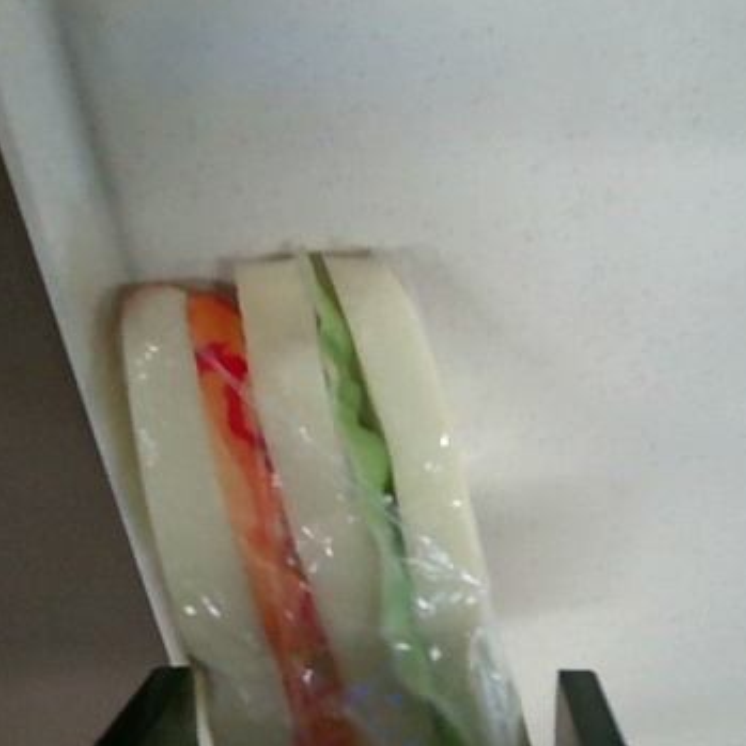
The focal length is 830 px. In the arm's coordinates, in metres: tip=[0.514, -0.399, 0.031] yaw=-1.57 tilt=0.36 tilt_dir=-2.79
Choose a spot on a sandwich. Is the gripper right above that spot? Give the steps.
Sandwich: at (319, 614)
Spot straight below the gripper: (370, 596)
Gap right in the picture: about -0.009 m
Gap up in the picture: about 0.037 m, ignoring height (the point only appears below the landing spot because of the viewpoint)
Picture right, in the arm's axes = (cos(yaw), sin(yaw)) = (cos(-1.57), sin(-1.57)) = (0.001, -1.000)
Picture up, in the arm's axes = (-sin(yaw), cos(yaw)) = (1.000, 0.001)
Move = gap right * picture right + gap up * picture up = -0.009 * (0.001, -1.000) + 0.037 * (1.000, 0.001) = (0.037, 0.009) m
Target = tip + move = (0.514, -0.399) + (0.037, 0.009) = (0.551, -0.390) m
Distance to move = sqrt(0.037^2 + 0.009^2) = 0.038 m
Lined up (within 0.02 m)? 0.038 >= 0.02, so no
